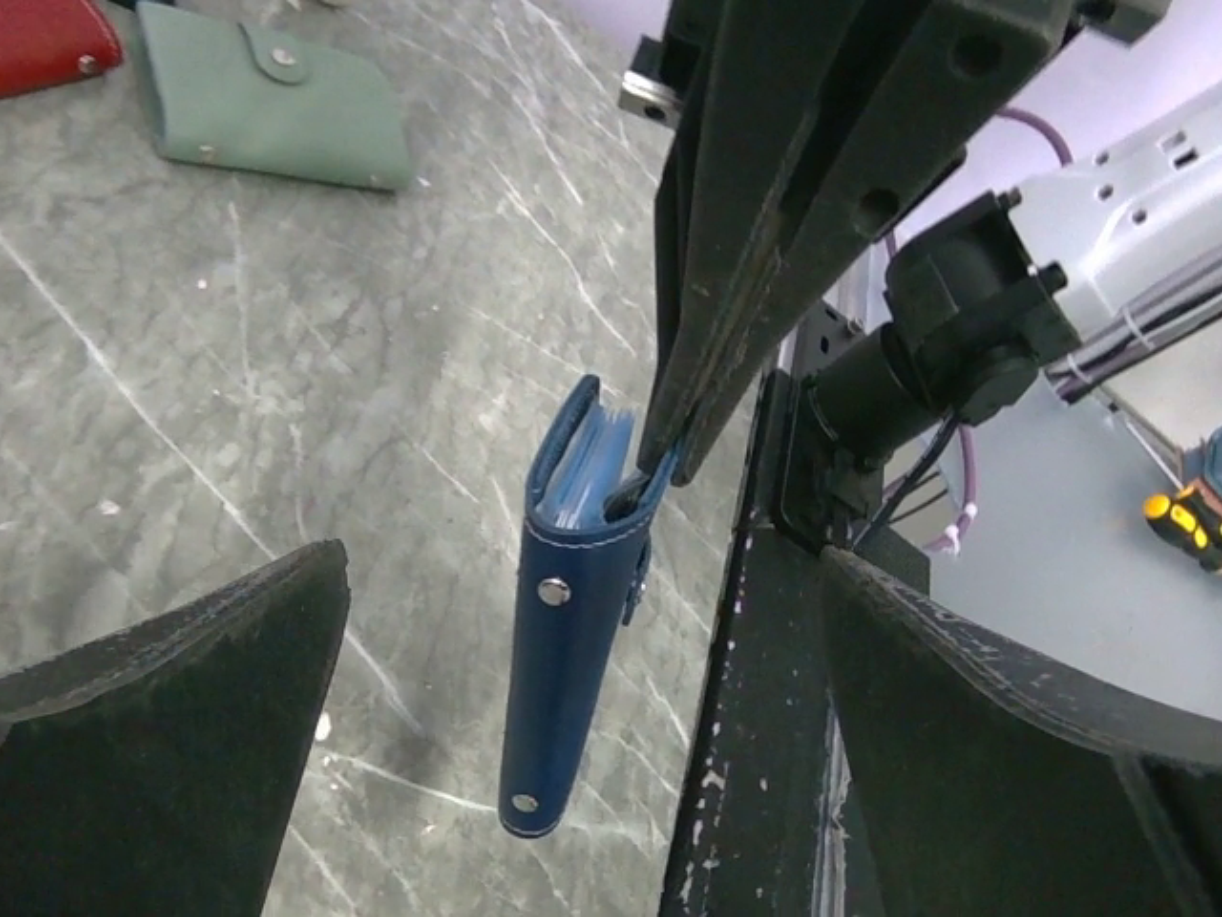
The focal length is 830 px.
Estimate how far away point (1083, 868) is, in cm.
6.5
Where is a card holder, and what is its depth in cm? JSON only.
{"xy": [583, 564], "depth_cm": 17.1}
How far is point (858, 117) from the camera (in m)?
0.14
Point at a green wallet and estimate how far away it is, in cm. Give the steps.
Location: (268, 104)
Opposite edges: (141, 78), (399, 116)
Size in the image = √((399 − 141)² + (116 − 78)²) = 261 px
Real size ≈ 10.7 cm
Depth = focal length × real size ÷ size in the image = 830 × 10.7 ÷ 261 = 34.0 cm
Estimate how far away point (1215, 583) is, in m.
0.70
